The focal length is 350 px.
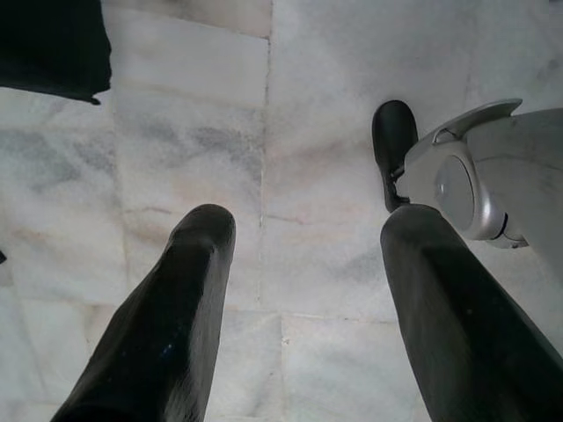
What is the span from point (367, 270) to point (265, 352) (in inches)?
10.03

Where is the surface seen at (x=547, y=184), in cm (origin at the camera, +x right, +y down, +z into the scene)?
(12.9, -1.5, 17.1)

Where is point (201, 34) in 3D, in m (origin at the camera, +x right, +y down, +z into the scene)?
(-0.127, -0.282, 0.553)

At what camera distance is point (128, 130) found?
0.605 m

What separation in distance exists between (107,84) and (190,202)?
23.6 cm

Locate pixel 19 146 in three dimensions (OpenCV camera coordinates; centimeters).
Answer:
(-47.5, -12.3, 63.6)

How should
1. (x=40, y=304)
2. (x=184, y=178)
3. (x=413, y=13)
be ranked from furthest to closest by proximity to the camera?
(x=40, y=304), (x=184, y=178), (x=413, y=13)

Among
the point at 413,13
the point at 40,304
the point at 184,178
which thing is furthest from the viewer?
the point at 40,304

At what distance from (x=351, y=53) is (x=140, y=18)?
337mm

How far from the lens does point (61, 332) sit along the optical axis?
73.3cm

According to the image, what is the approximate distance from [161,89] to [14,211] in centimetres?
38.2

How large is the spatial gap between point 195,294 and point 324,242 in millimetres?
561

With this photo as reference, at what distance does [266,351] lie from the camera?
68.3 cm

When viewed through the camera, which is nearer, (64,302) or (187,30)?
(187,30)

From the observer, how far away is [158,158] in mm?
612

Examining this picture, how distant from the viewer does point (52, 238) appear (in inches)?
26.63

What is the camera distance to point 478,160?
0.231 metres

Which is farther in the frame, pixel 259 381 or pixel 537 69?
pixel 259 381

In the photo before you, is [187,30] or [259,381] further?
[259,381]

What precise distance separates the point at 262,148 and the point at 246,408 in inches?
20.70

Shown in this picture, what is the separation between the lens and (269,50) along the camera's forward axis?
54.9cm

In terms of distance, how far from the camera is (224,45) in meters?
0.554

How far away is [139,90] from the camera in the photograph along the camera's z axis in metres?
0.586
